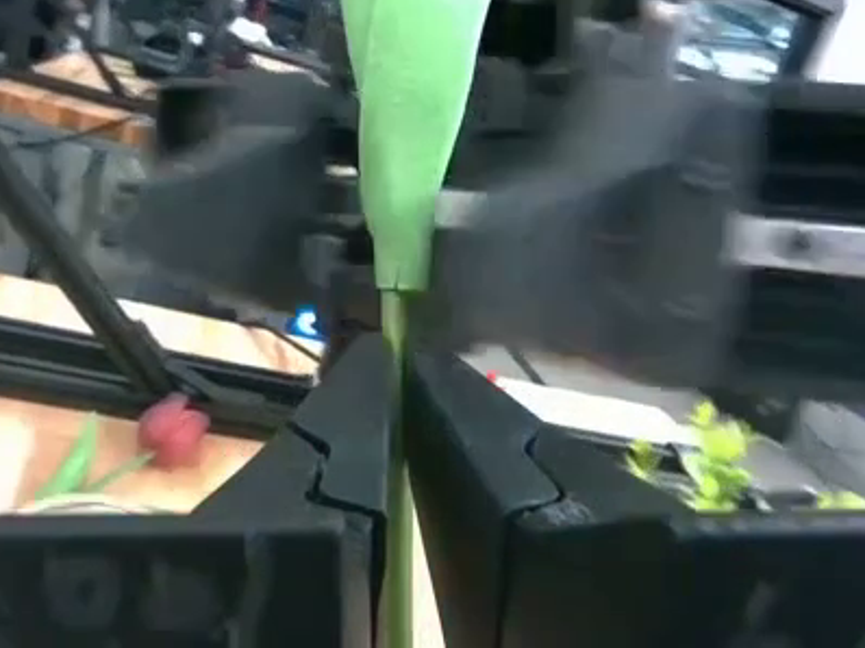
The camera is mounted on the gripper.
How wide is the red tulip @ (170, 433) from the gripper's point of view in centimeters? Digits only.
4.5
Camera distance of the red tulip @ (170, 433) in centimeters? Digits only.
43.2
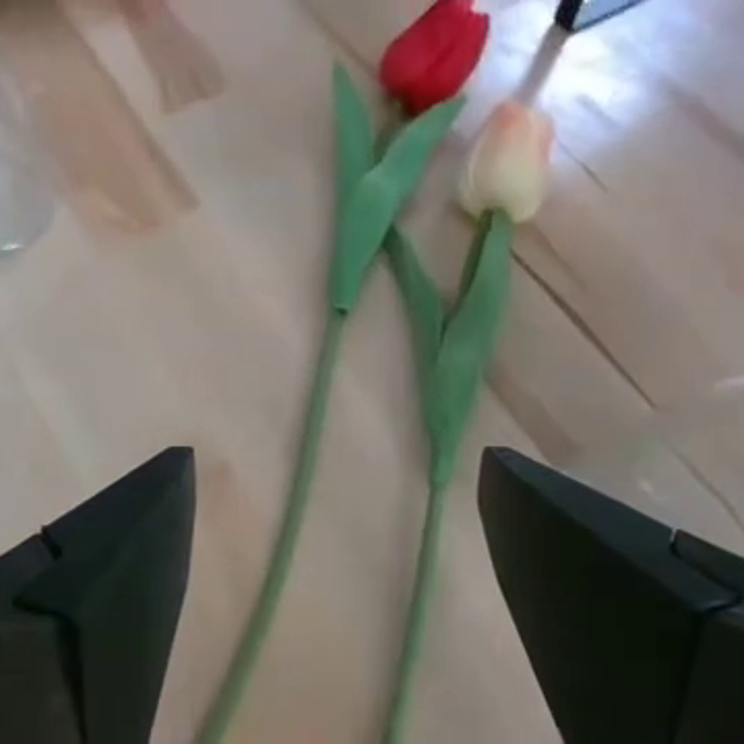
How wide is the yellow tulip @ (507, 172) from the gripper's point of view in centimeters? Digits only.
2.8
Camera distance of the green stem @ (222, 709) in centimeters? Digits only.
17.7
